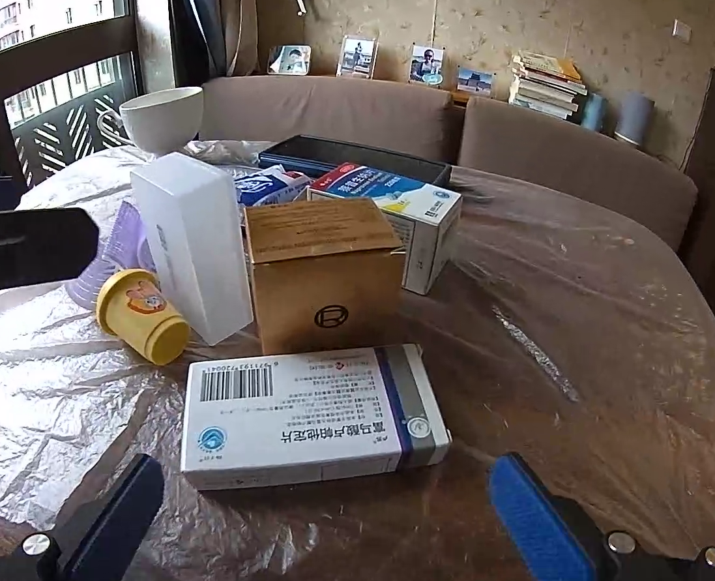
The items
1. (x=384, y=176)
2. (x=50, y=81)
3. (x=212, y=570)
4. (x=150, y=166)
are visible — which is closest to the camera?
(x=212, y=570)

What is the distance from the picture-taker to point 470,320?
0.204 m

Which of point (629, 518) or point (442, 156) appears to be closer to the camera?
point (629, 518)

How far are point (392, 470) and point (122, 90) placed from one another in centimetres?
172.2

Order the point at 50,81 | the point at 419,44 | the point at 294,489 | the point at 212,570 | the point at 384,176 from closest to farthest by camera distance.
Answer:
the point at 212,570, the point at 294,489, the point at 384,176, the point at 50,81, the point at 419,44

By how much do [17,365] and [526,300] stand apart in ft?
0.954

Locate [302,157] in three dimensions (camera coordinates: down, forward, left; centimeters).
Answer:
(-11.5, 33.0, 4.5)

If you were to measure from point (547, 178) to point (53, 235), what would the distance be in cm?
143.6

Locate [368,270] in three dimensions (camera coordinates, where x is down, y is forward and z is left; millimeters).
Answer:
(-8, 158, -4)

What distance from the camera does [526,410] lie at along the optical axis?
6.37 inches

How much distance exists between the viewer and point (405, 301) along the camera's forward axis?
212mm

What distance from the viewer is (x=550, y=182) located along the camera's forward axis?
4.130 ft

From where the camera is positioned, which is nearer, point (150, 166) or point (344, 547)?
point (344, 547)

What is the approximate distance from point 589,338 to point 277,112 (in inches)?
54.84

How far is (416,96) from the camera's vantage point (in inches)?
48.41

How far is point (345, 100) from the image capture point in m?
1.288

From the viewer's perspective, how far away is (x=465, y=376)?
175mm

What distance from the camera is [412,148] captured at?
132.8 cm

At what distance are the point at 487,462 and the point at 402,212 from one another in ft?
0.405

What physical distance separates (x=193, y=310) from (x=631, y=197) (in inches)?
59.43

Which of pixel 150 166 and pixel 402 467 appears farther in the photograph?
pixel 150 166

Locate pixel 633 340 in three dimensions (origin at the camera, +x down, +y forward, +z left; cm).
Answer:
(2.3, 20.5, -17.0)

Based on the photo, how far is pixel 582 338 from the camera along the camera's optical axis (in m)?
0.202
